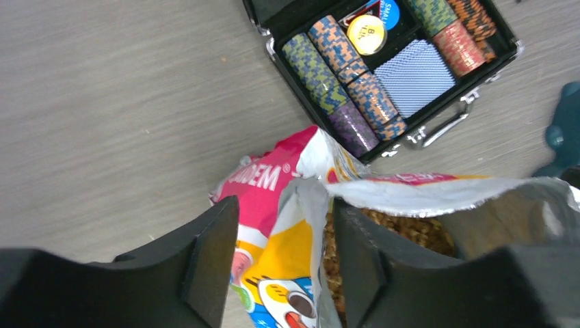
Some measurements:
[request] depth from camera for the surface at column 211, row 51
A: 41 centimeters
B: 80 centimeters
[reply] A
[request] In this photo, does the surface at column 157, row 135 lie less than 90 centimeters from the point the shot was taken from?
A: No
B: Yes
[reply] B
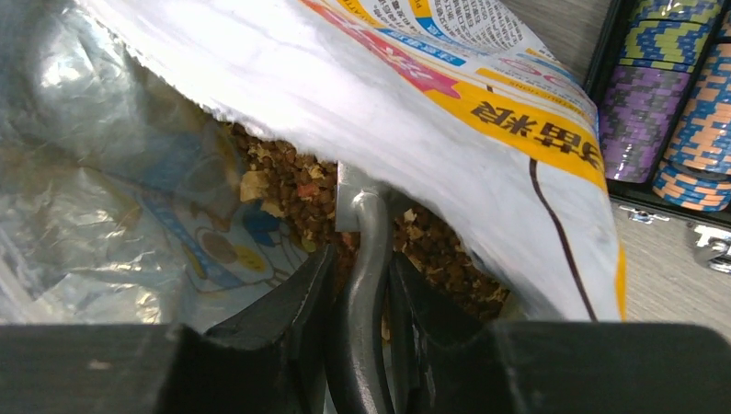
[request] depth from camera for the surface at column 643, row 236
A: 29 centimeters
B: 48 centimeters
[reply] A
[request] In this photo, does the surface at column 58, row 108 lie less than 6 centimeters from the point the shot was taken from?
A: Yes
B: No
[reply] B
